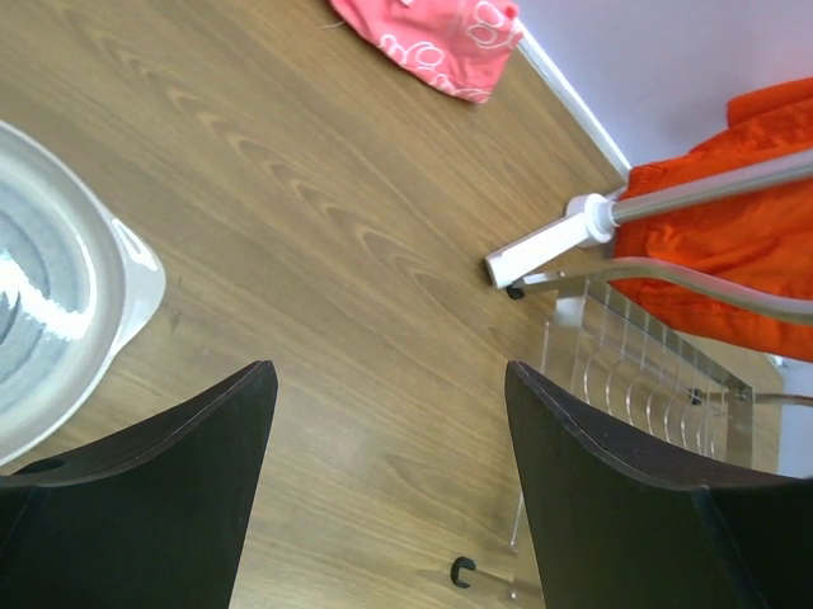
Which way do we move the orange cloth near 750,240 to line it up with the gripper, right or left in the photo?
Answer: Left
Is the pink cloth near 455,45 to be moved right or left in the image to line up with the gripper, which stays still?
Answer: Left
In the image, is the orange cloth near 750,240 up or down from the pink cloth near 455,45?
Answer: Down
